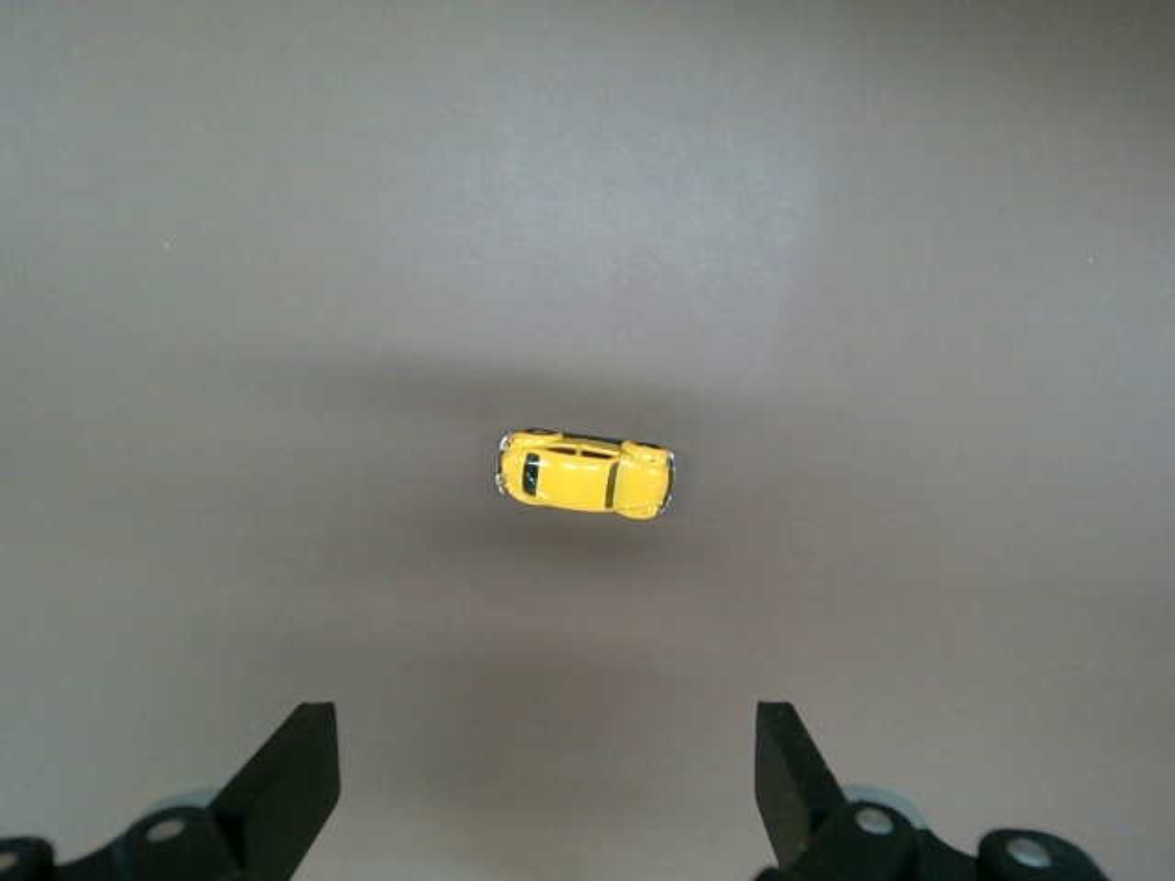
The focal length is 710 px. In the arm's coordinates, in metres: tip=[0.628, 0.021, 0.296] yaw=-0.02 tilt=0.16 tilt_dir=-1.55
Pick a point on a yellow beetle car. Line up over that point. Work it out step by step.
Yellow beetle car: pixel (573, 472)
Where the gripper would land: (572, 432)
Offset right in the image ≈ 0.001 m
Offset up in the image ≈ -0.018 m
Image right, in the arm's axes = (cos(yaw), sin(yaw)) = (cos(-0.02), sin(-0.02)) = (1.000, -0.020)
Image up, in the arm's axes = (-sin(yaw), cos(yaw)) = (0.020, 1.000)
Move = offset right × image right + offset up × image up = 0.001 × (1.000, -0.020) + (-0.018) × (0.020, 1.000) = (0.001, -0.018) m
Goal = tip + move = (0.628, 0.021) + (0.001, -0.018) = (0.629, 0.003) m
Length of the move = √(0.001² + (-0.018)²) = 0.018 m
Lined up to begin with (within 0.02 m)? 0.018 < 0.02, so yes
